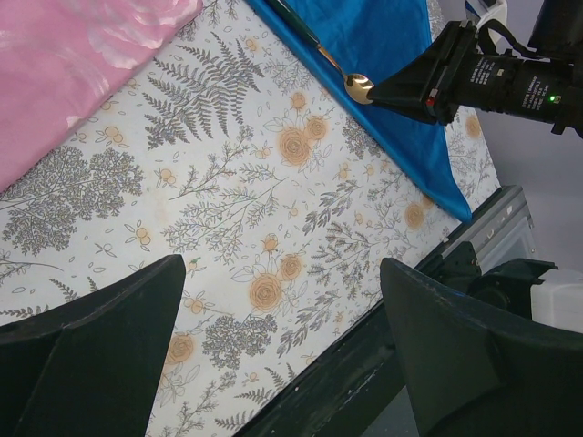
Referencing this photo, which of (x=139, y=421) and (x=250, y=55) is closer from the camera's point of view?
(x=139, y=421)

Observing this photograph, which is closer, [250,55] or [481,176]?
[250,55]

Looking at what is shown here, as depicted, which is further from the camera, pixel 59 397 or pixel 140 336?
pixel 140 336

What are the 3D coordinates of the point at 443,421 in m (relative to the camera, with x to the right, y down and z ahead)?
(0.041, 0.052, 0.092)

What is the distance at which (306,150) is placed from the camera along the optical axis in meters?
0.431

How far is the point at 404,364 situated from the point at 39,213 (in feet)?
1.002

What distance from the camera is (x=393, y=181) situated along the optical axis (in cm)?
50.2

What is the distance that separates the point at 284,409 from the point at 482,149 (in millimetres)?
527

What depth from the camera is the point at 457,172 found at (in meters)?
0.578

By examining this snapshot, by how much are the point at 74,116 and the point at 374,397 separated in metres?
0.473

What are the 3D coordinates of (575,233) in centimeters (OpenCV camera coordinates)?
(52.2, 2.1, 63.3)

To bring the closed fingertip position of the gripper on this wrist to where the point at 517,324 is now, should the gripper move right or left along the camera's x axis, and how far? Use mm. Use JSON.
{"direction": "right", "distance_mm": 53}

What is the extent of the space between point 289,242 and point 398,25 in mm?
361

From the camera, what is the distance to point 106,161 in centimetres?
32.1

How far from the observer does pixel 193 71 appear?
364 millimetres

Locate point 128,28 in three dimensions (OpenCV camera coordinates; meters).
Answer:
(-0.138, -0.172, 0.315)

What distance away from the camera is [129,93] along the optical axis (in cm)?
33.2

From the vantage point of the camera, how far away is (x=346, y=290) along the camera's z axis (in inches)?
17.92

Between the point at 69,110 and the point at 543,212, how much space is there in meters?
0.763

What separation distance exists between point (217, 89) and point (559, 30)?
1.086 ft

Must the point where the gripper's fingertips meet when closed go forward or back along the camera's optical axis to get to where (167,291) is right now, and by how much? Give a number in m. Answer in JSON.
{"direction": "back", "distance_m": 0.019}

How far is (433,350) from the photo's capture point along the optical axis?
9.8 centimetres

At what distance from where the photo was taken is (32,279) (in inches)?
11.45

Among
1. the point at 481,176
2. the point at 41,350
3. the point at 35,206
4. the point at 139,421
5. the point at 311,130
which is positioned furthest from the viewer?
the point at 481,176

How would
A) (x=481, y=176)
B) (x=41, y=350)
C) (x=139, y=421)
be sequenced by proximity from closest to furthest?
(x=41, y=350) < (x=139, y=421) < (x=481, y=176)

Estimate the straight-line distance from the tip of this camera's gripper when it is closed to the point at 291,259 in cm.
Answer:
26.8

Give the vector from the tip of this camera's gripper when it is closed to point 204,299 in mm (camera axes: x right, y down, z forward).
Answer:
(-80, 60, 213)
